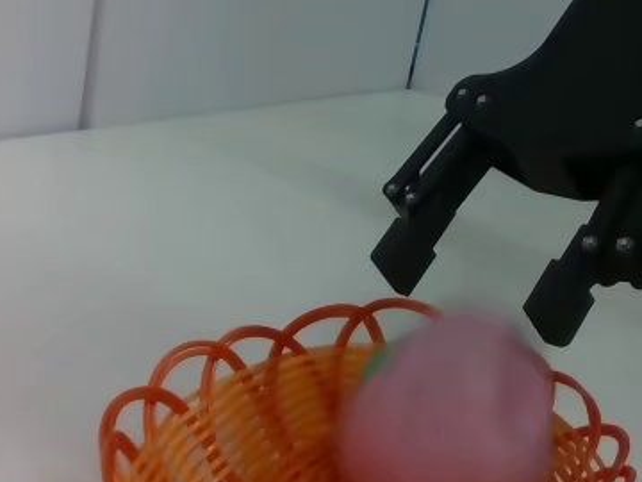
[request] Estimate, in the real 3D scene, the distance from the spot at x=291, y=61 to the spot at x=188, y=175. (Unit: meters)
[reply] approx 0.196 meters
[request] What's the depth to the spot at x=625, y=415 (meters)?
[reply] Maybe 0.402 meters.
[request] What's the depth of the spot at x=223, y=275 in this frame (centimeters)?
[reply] The camera is 45.7 centimeters from the spot at x=223, y=275.
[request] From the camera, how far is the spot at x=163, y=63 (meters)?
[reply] Roughly 0.641 meters.
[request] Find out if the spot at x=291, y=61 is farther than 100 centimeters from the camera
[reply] no
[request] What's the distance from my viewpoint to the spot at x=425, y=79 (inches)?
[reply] It's roughly 34.6 inches from the lens.
